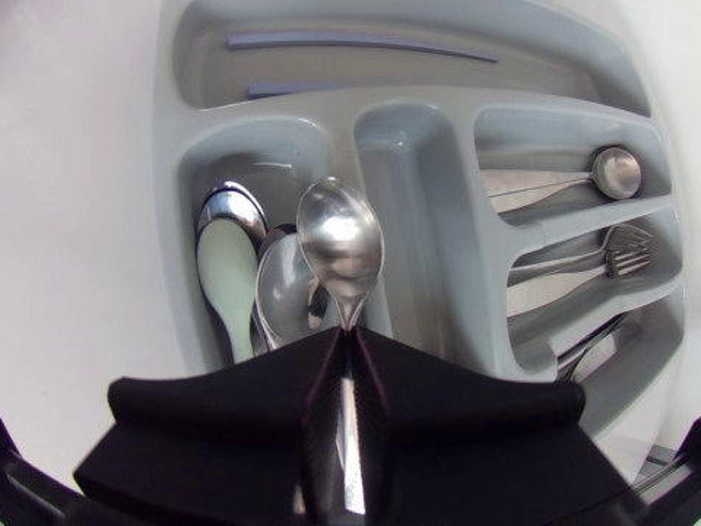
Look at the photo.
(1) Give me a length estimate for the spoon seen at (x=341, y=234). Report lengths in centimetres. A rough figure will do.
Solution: 4
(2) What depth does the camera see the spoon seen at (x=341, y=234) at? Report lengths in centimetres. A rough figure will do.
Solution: 10
